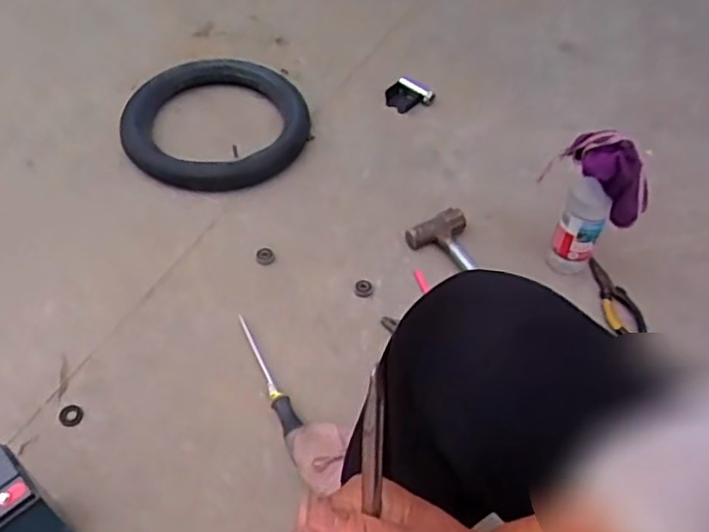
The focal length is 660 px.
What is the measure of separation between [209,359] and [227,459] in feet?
0.466

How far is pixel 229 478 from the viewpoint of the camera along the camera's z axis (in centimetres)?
83.1

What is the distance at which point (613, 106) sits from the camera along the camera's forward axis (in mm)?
1352

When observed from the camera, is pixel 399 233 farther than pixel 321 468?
Yes

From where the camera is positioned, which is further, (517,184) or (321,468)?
(517,184)

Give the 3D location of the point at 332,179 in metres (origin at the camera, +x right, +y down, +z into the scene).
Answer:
(-0.037, -0.147, 1.134)

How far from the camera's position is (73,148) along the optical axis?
1179 millimetres

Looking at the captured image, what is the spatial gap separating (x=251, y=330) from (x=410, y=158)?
45.1 centimetres

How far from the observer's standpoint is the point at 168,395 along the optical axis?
88.6 cm

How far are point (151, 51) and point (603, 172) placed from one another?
102.2 cm

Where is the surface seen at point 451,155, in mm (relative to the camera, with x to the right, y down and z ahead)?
(173, -198, 1192)

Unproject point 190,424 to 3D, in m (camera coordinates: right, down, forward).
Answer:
(-0.214, 0.207, 0.869)

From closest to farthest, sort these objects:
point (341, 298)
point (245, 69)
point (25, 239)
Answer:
point (341, 298) < point (25, 239) < point (245, 69)

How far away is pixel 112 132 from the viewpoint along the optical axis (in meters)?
1.156

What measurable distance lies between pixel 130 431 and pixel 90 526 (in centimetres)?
12.2

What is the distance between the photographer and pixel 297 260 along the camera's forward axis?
40.91 inches

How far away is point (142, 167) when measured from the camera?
113.3cm

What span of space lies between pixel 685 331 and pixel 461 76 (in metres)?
0.628

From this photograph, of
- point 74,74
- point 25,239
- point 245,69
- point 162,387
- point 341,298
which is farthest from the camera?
point 74,74

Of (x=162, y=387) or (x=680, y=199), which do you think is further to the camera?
(x=680, y=199)

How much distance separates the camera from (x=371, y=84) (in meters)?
1.326

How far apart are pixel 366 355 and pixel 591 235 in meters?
0.373

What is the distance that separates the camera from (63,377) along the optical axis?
905 mm
